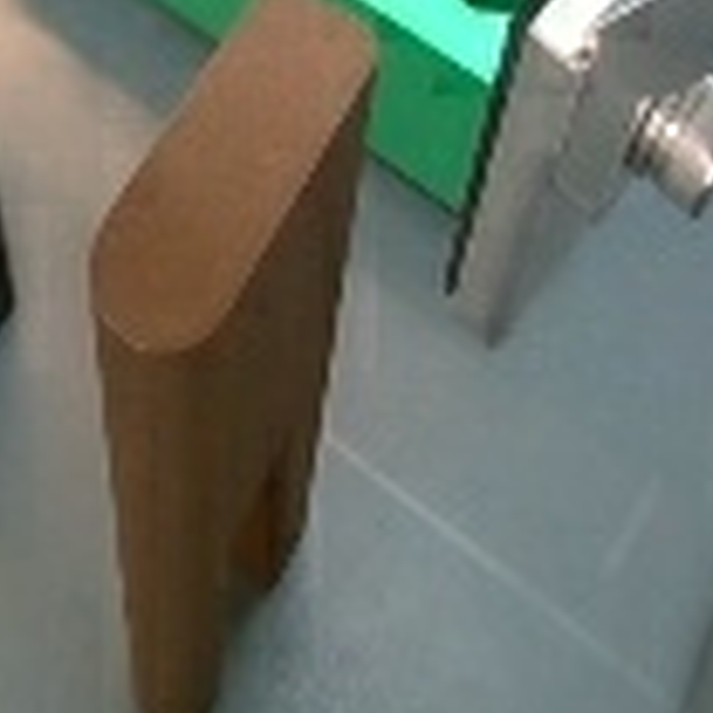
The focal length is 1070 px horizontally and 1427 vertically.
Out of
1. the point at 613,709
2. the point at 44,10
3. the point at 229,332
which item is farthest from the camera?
the point at 44,10

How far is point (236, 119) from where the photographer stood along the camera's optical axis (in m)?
0.175

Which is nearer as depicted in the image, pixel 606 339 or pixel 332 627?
pixel 332 627

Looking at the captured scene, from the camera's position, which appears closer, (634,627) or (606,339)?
(634,627)

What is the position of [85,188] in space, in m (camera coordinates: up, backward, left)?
(0.042, -0.347, 0.090)

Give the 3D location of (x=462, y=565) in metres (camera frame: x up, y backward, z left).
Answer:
(-0.043, -0.315, -0.028)

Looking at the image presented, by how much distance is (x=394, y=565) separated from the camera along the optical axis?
31.2 centimetres

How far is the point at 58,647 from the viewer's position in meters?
0.289

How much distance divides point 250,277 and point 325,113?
0.027 meters

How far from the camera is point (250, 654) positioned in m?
0.296

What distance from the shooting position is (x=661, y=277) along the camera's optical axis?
1.188 ft

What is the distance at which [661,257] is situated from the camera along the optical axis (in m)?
0.365

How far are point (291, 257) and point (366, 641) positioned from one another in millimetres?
141

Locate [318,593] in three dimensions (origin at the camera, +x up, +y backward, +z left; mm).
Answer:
(-49, -305, 12)

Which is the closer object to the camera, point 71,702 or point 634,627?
point 71,702

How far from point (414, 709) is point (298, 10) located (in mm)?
162

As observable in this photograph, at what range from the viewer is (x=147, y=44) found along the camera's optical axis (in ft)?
1.224

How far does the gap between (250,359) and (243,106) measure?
0.032 m

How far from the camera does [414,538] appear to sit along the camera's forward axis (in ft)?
1.036

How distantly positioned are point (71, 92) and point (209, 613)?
179mm

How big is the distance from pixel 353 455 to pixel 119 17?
0.151 metres

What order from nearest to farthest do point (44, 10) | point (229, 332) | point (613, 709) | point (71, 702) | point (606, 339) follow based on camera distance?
1. point (229, 332)
2. point (71, 702)
3. point (613, 709)
4. point (606, 339)
5. point (44, 10)

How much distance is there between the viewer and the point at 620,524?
0.326 meters
